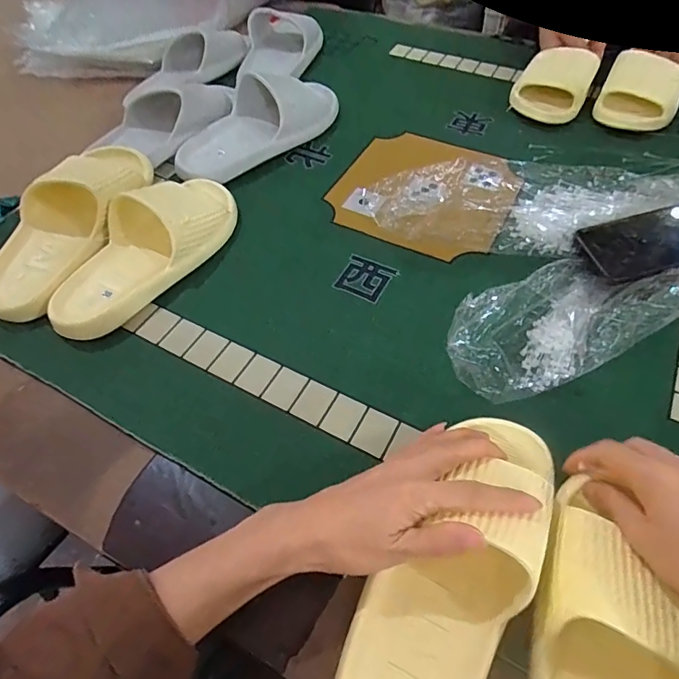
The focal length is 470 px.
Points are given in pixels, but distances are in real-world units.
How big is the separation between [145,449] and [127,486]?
0.032 m

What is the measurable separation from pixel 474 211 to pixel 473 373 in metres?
0.188

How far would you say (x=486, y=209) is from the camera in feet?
1.661

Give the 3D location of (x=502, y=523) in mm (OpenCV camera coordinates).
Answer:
(103, 117, 298)

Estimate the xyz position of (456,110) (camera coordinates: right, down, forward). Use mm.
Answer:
(177, -347, 715)

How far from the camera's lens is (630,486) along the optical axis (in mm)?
306

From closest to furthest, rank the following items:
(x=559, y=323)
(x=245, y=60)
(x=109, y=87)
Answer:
(x=559, y=323), (x=245, y=60), (x=109, y=87)

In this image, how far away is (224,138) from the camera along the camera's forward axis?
0.645m

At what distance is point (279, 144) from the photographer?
64.9 cm

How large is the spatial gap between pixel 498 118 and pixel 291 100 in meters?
0.303

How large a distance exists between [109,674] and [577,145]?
30.17 inches

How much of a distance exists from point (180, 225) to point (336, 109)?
346 millimetres

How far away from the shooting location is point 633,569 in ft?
0.960

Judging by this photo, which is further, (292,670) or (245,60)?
(245,60)

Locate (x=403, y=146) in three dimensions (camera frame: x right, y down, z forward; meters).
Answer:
(0.090, -0.271, 0.661)

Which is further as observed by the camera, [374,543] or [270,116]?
[270,116]

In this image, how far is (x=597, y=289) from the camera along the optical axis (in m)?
0.474

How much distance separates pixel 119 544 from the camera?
1.210 ft

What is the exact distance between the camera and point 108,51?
903mm

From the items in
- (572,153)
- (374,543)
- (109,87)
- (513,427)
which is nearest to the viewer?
(374,543)

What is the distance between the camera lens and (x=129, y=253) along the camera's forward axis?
0.523 meters

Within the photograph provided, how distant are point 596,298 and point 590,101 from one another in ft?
1.369

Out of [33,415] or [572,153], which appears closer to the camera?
[33,415]
